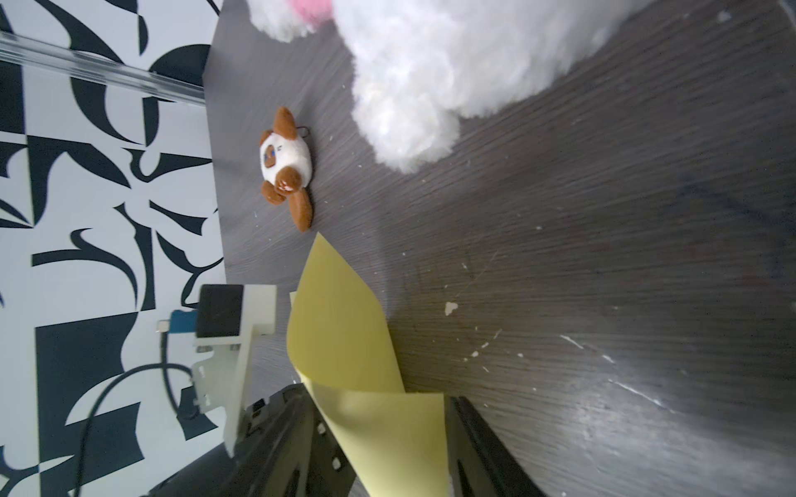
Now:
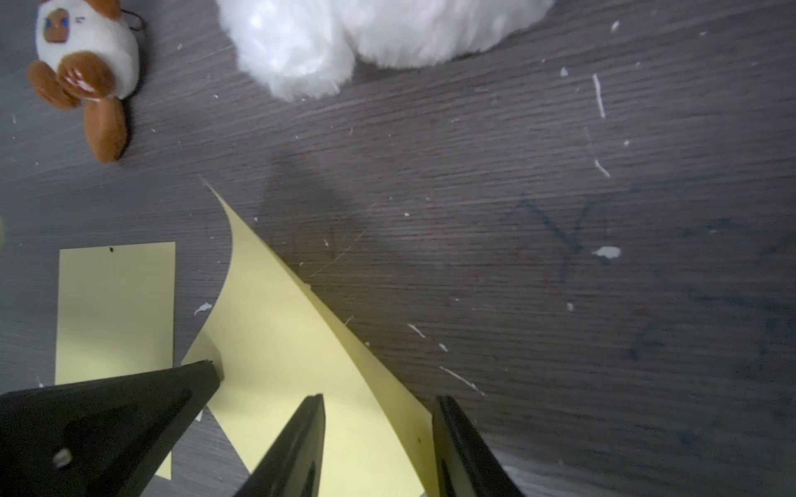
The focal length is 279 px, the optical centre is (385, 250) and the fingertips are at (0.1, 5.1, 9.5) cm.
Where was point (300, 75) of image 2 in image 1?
[420, 152]
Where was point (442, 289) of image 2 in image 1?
[595, 298]
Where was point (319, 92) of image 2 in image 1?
[436, 158]
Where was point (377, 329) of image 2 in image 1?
[527, 341]
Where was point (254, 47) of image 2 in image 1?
[385, 146]
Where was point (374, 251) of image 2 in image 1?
[511, 267]
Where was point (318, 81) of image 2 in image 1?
[434, 150]
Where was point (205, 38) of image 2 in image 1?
[345, 126]
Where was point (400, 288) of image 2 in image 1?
[545, 300]
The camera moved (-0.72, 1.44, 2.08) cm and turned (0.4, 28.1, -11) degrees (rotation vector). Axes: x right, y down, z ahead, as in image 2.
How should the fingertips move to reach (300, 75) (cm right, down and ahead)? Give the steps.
Same point in image 1: (420, 152)
Lens distortion: small
With the camera's turn undone = (420, 152) rotated by (-0.4, -28.1, 11) degrees = (299, 145)
Parallax in y = 145 - 75 = 70 px
Pixels from centre = 145 - 250 = -105 px
Depth = (focal length * move down - pixels from centre * move ahead) / parallax = (279 * 1.44 - (-105) * 2.08) / 70 = (401.76 - (-218.4)) / 70 = 620.16 / 70 = 8.9 cm
Right of the camera ~ -2.7 cm
Down from the camera ~ -5.2 cm
Offset = (right, down, depth) - fingertips = (-2.7, -5.2, 8.9) - (0.1, 5.1, 9.5) = (-2.8, -10.3, -0.6) cm
Between the fingers? no
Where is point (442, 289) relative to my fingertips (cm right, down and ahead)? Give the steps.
Same point in image 1: (595, 298)
Lens distortion: small
With the camera's turn undone = (595, 298) rotated by (-0.4, -28.1, 11) degrees = (419, 311)
Parallax in x = 419 - 442 = -23 px
Pixels from centre = 419 - 385 = 34 px
Depth = (focal length * move right - pixels from centre * move ahead) / parallax = (279 * (-0.72) - 34 * 2.08) / (-23) = (-200.88 - 70.72) / (-23) = -271.6 / (-23) = 11.8 cm
Right of the camera = (x - centre x) * depth / focal length = (442 - 385) * 11.8 / 279 = 2.4 cm
Down from the camera = (y - centre y) * depth / focal length = (289 - 250) * 11.8 / 279 = 1.6 cm
Offset = (right, down, depth) - fingertips = (2.4, 1.6, 11.8) - (0.1, 5.1, 9.5) = (2.3, -3.5, 2.3) cm
Between the fingers? no
